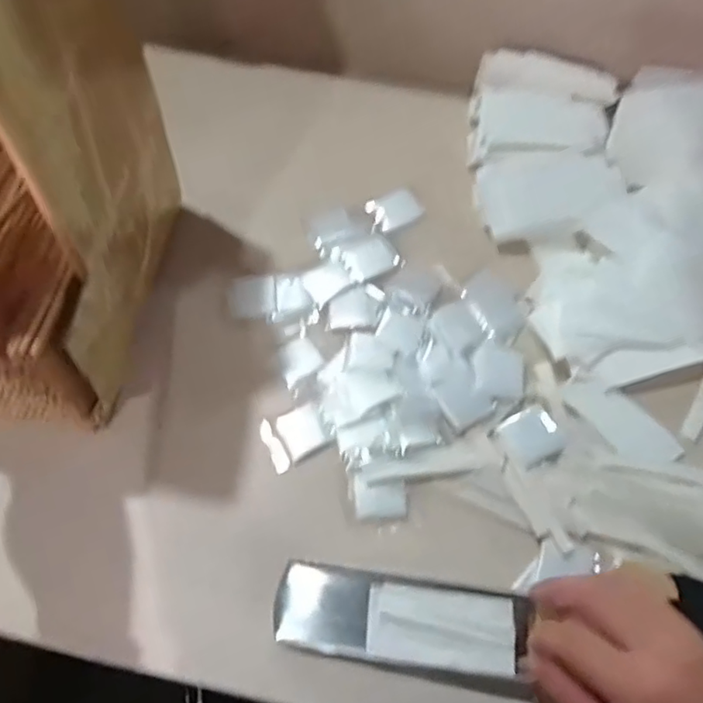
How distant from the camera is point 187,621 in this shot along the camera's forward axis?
0.421 metres

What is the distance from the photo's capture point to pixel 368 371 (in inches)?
19.59

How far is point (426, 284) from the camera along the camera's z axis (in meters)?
0.540

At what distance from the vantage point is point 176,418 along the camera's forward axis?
0.489 meters

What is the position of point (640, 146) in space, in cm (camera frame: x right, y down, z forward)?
(27.1, -19.4, 56.4)

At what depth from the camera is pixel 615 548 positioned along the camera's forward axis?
0.445 m

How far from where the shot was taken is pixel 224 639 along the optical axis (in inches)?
16.54

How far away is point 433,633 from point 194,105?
2.105 ft

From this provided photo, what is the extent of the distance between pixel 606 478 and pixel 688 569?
0.078m

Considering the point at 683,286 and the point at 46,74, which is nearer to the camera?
the point at 46,74

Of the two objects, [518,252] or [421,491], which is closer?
[421,491]

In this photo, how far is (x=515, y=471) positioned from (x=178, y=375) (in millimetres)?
288

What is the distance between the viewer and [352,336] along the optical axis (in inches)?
20.37

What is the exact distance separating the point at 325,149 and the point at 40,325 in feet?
1.573

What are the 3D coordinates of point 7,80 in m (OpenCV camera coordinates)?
(-0.171, -0.134, 0.280)

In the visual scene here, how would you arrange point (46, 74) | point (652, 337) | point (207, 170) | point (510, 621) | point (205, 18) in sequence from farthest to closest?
1. point (207, 170)
2. point (205, 18)
3. point (652, 337)
4. point (510, 621)
5. point (46, 74)

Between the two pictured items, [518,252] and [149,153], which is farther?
[518,252]

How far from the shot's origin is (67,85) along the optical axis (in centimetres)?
32.9

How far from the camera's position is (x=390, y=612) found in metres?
0.409

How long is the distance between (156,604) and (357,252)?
0.344 meters

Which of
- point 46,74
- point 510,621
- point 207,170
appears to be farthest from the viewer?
point 207,170

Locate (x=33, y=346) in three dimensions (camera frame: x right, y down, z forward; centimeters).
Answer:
(-19.9, -0.3, 35.8)

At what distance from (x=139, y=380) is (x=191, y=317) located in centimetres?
7.3
